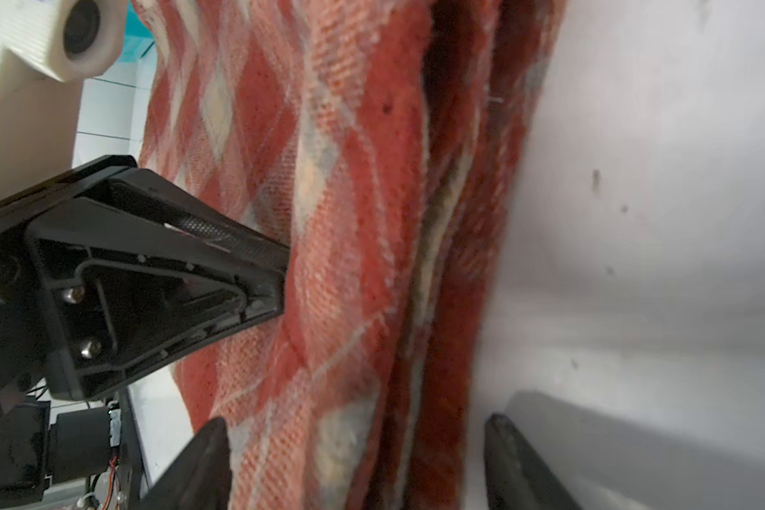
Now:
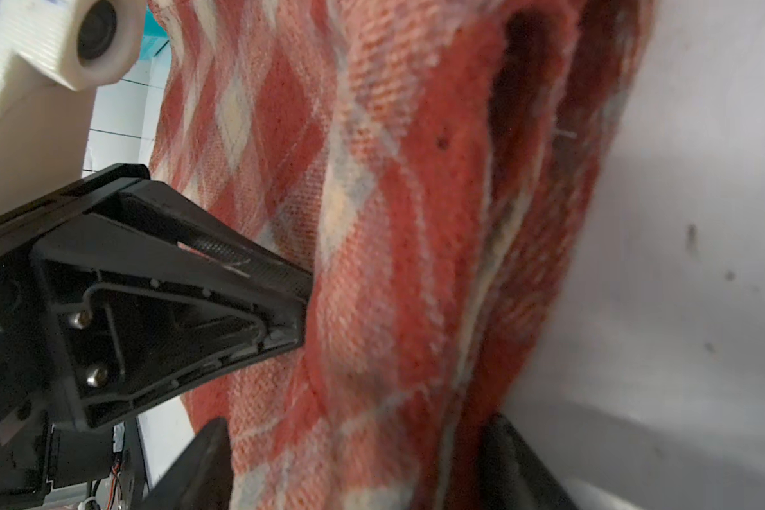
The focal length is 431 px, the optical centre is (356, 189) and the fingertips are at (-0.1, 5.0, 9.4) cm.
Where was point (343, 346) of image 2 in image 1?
[319, 298]
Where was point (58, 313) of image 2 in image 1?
[53, 289]
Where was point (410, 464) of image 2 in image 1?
[371, 380]
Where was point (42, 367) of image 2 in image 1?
[39, 340]
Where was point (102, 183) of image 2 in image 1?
[92, 171]
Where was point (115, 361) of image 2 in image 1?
[108, 335]
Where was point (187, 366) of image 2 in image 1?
[175, 337]
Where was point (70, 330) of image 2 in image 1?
[64, 305]
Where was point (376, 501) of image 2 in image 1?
[345, 416]
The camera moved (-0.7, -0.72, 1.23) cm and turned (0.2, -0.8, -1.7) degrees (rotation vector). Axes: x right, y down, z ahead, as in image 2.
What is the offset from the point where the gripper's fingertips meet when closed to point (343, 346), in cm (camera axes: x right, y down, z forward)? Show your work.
Match in image 1: (319, 298)
Lens distortion: small
Without the rotation = (319, 298) rotated by (-0.2, 0.8, 1.7) degrees = (322, 298)
Parallax in y = 298 - 346 = -48 px
Pixels from centre = 298 - 189 = 109 px
Depth = (focal length · move down - pixels from centre · move ahead) / parallax = (431 · (-0.72) - 109 · 1.23) / (-48) = (-310.32 - 134.07) / (-48) = -444.39 / (-48) = 9.3 cm
Right of the camera ≈ -0.3 cm
Down from the camera ≈ 3.2 cm
Offset = (right, down, depth) - fingertips = (-0.3, 3.2, 9.3) - (-0.1, 5.0, 9.4) = (-0.2, -1.8, -0.1) cm
Between the fingers? maybe
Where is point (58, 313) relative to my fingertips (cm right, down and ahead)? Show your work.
Match in image 1: (53, 289)
Lens distortion: small
Without the rotation = (53, 289) rotated by (-0.2, 0.8, 1.7) degrees = (59, 281)
Parallax in y = 281 - 313 = -32 px
Pixels from centre = 281 - 189 = 92 px
Depth = (focal length · move down - pixels from centre · move ahead) / parallax = (431 · (-0.72) - 92 · 1.23) / (-32) = (-310.32 - 113.16) / (-32) = -423.48 / (-32) = 13.2 cm
Right of the camera ≈ -9.1 cm
Down from the camera ≈ 3.6 cm
Offset = (right, down, depth) - fingertips = (-9.1, 3.6, 13.2) - (-0.1, 5.0, 9.4) = (-9.0, -1.4, 3.8) cm
Between the fingers? no
